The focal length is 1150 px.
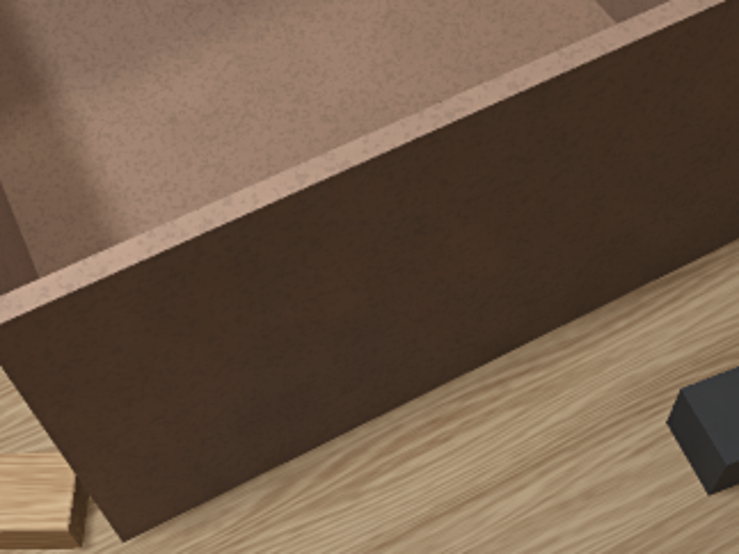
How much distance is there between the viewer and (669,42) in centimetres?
43.8

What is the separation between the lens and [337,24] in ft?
2.373

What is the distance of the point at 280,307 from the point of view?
456 millimetres

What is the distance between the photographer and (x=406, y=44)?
0.712 m

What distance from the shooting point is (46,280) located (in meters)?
0.383

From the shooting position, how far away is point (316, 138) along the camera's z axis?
0.679 meters
